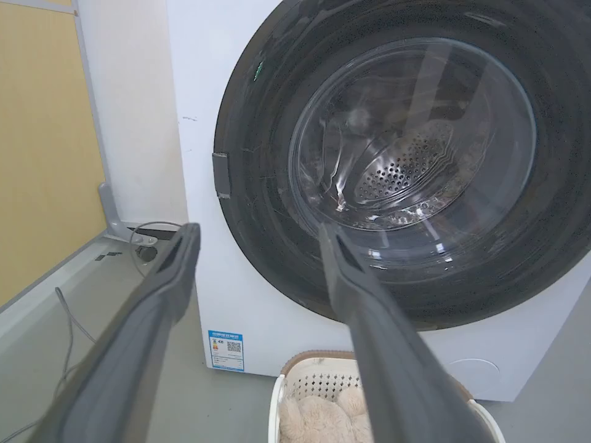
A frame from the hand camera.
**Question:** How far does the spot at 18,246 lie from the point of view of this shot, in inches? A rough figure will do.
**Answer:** 27 inches

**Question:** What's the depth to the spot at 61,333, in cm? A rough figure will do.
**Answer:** 72 centimeters

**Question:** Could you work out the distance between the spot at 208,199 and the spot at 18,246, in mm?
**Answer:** 642 millimeters

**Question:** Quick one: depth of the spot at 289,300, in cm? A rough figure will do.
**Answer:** 52 centimeters

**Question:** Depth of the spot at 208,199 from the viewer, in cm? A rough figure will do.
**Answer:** 44 centimeters

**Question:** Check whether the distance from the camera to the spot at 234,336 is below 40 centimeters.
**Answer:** no

